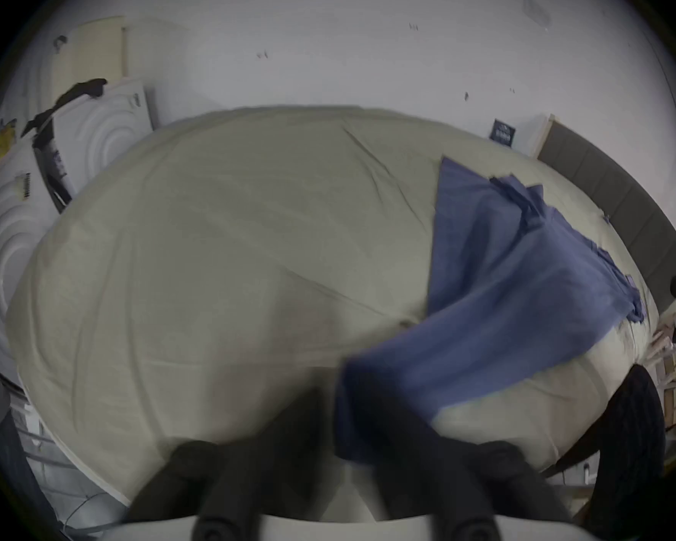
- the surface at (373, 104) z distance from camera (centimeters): 80.9
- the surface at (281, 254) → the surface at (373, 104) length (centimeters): 101.0
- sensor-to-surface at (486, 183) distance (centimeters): 29.0
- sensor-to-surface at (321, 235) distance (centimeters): 19.5
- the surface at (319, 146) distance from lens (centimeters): 33.9
